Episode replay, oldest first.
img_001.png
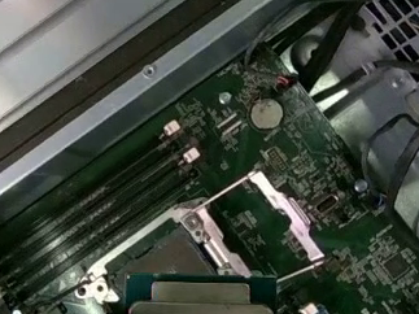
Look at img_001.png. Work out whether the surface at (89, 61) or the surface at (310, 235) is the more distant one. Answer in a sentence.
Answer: The surface at (89, 61) is further.
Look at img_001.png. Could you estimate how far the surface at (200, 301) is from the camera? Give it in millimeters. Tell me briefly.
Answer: 157 millimetres from the camera.
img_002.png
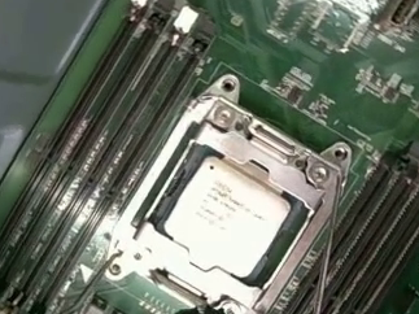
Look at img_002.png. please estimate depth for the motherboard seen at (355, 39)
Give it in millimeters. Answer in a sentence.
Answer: That's 224 millimetres.
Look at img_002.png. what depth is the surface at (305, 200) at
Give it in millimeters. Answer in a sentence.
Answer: The depth is 222 millimetres.
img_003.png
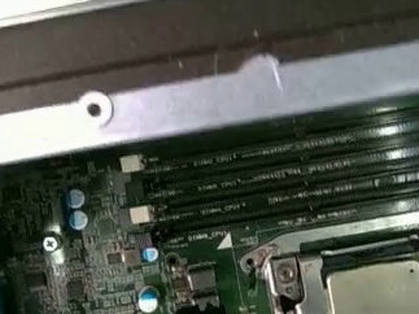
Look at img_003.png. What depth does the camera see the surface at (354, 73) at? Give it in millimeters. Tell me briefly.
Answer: Maybe 71 millimetres.
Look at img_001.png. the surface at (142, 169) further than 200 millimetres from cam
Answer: Yes
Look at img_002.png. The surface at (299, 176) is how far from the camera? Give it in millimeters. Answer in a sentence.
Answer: I'd estimate 220 millimetres.
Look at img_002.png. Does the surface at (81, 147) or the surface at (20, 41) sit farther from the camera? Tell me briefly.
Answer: Looks like the surface at (81, 147).
